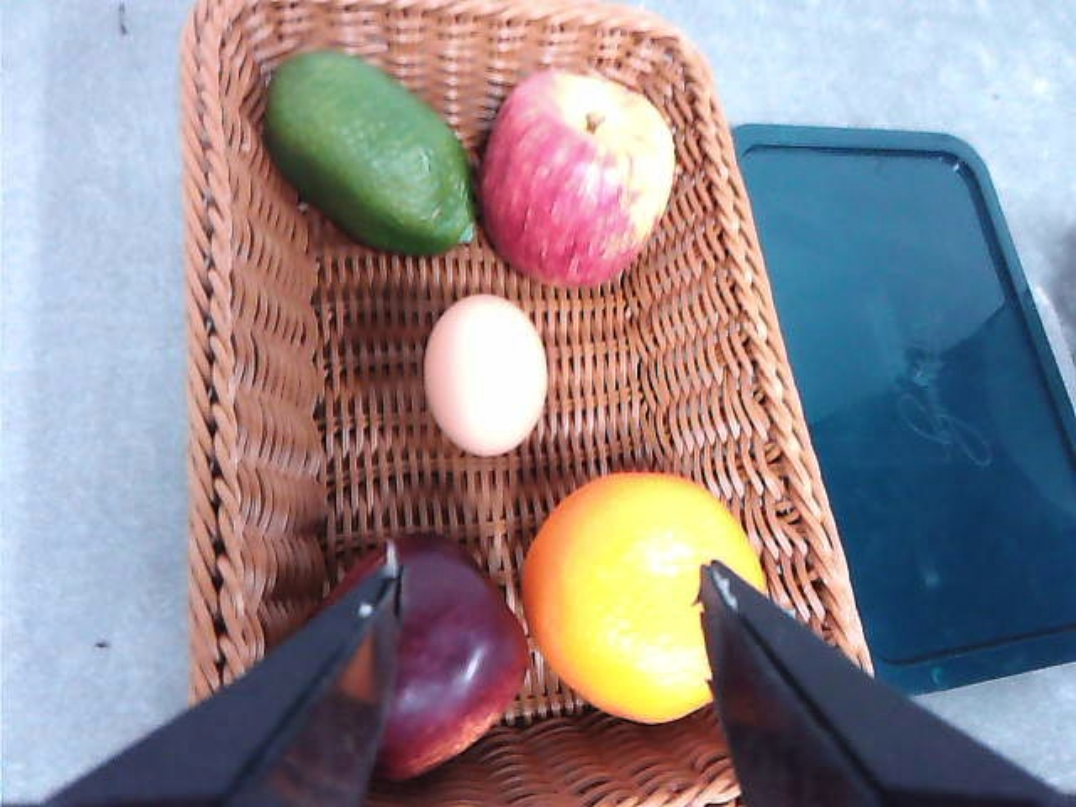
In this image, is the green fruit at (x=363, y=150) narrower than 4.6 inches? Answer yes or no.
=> Yes.
